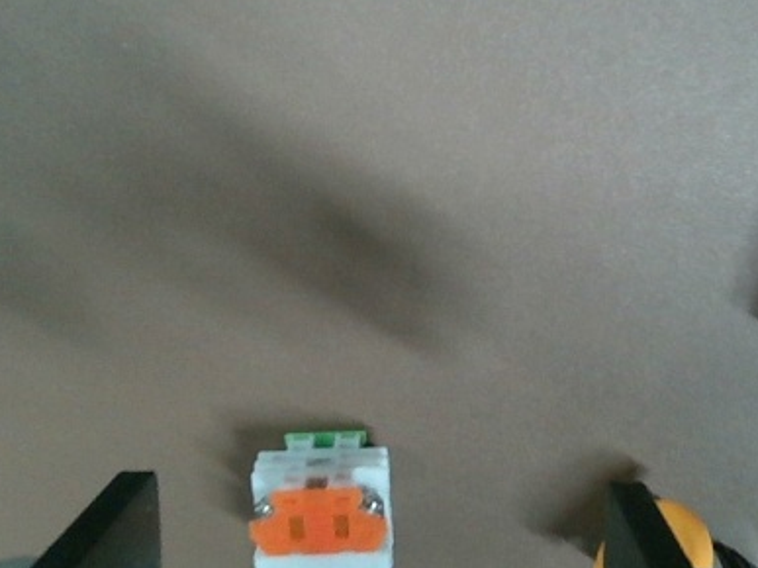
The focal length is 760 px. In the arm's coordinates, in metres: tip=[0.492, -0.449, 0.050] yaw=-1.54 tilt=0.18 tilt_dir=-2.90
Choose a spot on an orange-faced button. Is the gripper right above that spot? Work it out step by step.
Orange-faced button: pixel (320, 527)
Going straight down, the gripper lands at: (387, 402)
Gap right in the image ≈ -0.018 m
Gap up in the image ≈ -0.021 m
Image right, in the arm's axes = (cos(yaw), sin(yaw)) = (cos(-1.54), sin(-1.54)) = (0.031, -1.000)
Image up, in the arm's axes = (-sin(yaw), cos(yaw)) = (1.000, 0.031)
Move = gap right × image right + gap up × image up = -0.018 × (0.031, -1.000) + (-0.021) × (1.000, 0.031) = (-0.022, 0.017) m
Target = tip + move = (0.492, -0.449) + (-0.022, 0.017) = (0.470, -0.432) m
Length of the move = √((-0.022)² + 0.017²) = 0.028 m
Lined up (within 0.02 m)? 0.028 ≥ 0.02, so no
